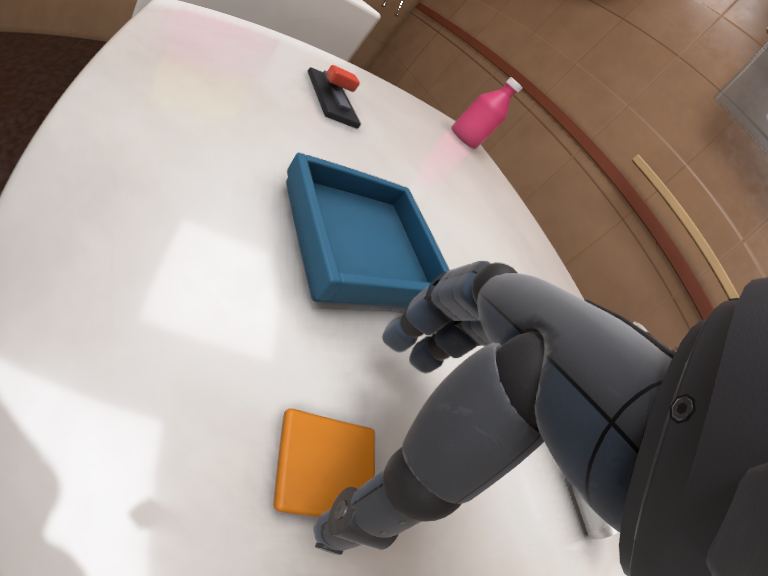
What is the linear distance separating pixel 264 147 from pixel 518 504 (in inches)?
13.60

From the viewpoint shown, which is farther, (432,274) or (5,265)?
(432,274)

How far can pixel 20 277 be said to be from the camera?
0.326ft

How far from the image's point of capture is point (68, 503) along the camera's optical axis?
0.073m

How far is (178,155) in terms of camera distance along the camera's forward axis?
0.666ft

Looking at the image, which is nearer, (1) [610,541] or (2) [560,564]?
(2) [560,564]

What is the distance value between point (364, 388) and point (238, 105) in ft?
0.912

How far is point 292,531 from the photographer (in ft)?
0.402

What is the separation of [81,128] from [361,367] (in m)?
0.255

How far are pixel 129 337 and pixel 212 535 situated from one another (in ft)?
0.305

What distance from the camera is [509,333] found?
3.19 inches

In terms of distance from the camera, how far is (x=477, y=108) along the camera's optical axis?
0.643 meters

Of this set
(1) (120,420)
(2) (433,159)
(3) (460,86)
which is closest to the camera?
(1) (120,420)

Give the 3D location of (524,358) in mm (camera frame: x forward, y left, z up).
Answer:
(66, -29, -14)

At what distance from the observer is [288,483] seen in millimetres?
129

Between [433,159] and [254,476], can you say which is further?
[433,159]

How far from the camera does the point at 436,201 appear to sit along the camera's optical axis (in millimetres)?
406

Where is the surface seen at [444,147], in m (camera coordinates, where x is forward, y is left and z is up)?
(0.577, -0.107, 0.249)

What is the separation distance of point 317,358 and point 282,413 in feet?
0.130

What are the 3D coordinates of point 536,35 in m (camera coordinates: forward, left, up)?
(1.150, -0.674, 1.115)

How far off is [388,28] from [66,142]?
2.427 metres

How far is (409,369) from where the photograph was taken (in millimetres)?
223

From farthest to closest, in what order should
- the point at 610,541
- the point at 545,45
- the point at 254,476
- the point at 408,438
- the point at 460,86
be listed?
the point at 460,86 → the point at 545,45 → the point at 610,541 → the point at 254,476 → the point at 408,438
